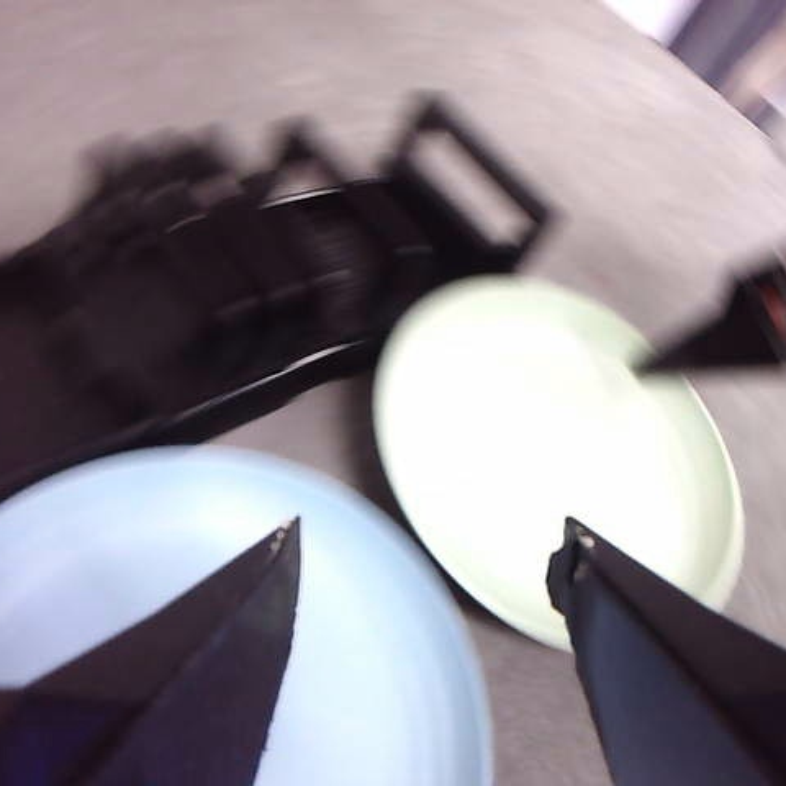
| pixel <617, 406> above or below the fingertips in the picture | above |
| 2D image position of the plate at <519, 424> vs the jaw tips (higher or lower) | higher |
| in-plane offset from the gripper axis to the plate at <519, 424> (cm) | 4.8 right and 9.0 down |
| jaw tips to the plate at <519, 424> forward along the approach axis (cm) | 27.7 |
